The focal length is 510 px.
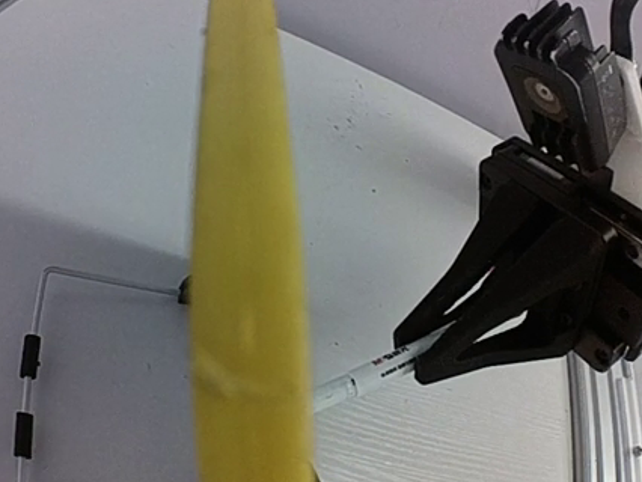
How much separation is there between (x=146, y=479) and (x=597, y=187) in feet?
0.935

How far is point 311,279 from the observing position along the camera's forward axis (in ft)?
1.365

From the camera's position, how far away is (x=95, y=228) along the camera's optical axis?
36.0cm

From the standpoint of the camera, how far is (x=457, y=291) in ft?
0.630

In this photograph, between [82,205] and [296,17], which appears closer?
[82,205]

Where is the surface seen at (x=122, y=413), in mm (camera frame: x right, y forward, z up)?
(-122, 292, -109)

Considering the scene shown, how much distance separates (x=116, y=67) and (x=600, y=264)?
473 mm

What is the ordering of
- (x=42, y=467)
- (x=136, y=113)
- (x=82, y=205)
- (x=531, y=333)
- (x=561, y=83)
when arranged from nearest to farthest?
(x=561, y=83) < (x=531, y=333) < (x=42, y=467) < (x=82, y=205) < (x=136, y=113)

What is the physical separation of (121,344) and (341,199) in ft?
0.823

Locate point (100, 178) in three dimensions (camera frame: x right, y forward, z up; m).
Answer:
(-0.179, 0.387, 0.050)

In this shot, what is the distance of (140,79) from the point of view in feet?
1.564

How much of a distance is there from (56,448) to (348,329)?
0.233m

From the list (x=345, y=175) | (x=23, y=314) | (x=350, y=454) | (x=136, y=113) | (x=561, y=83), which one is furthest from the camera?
(x=345, y=175)

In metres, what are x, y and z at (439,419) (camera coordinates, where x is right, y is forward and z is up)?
(0.095, 0.384, -0.141)

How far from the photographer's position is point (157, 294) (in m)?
0.351

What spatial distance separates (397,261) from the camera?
468 millimetres

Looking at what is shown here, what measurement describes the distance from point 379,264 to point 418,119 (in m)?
0.258

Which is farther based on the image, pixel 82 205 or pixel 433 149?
pixel 433 149

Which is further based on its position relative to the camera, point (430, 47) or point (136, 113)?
point (430, 47)

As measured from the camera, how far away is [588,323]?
19.9 centimetres

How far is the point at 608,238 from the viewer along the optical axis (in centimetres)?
17.0

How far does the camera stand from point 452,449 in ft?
1.221
